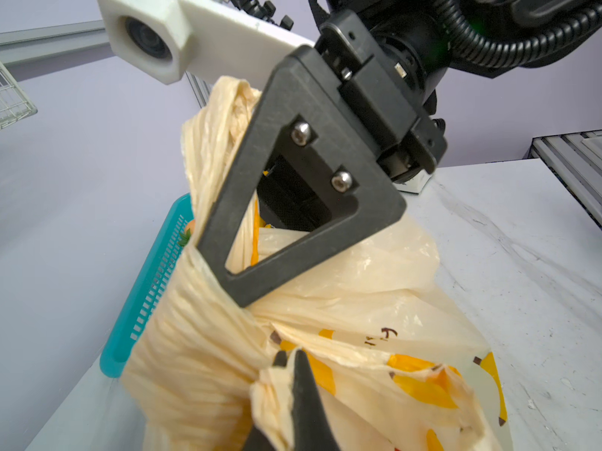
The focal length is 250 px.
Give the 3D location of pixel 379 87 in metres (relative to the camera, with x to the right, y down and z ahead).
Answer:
(0.027, -0.045, 0.089)

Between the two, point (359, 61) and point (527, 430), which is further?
point (527, 430)

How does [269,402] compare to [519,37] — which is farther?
[519,37]

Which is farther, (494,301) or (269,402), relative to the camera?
(494,301)

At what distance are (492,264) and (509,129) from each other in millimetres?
349

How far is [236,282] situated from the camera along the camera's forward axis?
81mm

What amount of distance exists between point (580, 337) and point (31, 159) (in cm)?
70.1

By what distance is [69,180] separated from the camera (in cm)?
38.8

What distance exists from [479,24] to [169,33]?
5.73 inches

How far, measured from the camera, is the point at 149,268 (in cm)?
36.6

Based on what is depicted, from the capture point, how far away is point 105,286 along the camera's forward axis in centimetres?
43.5

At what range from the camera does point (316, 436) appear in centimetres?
6.0

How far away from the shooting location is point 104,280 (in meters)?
0.43

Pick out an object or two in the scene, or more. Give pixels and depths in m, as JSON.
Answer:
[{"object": "twisted handle strip", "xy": [211, 156], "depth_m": 0.083}]

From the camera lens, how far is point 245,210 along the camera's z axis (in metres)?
0.08

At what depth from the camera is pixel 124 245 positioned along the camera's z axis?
0.47m

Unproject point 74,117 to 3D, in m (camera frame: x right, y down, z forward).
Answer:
(-0.364, -0.163, 0.393)

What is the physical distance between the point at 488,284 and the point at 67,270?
1.995 feet
